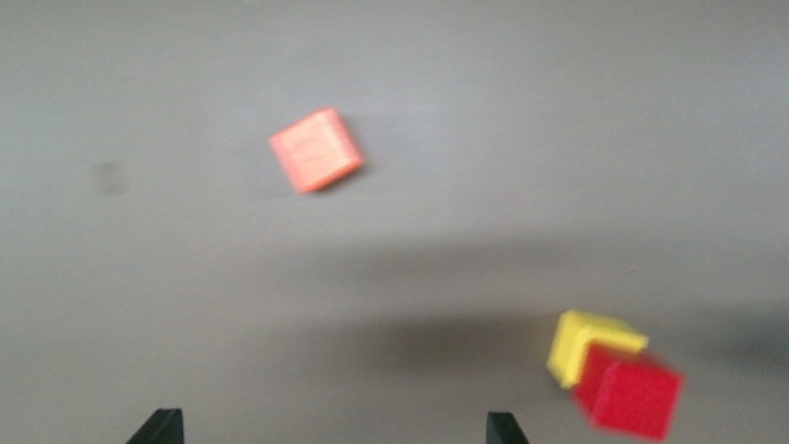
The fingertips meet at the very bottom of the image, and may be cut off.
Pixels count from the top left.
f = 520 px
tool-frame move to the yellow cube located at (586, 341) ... 17.9 cm right, 4.6 cm down, 23.0 cm forward.
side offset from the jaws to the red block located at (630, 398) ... 18.6 cm right.
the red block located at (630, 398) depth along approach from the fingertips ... 17.4 cm.
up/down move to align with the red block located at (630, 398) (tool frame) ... 6.8 cm down.
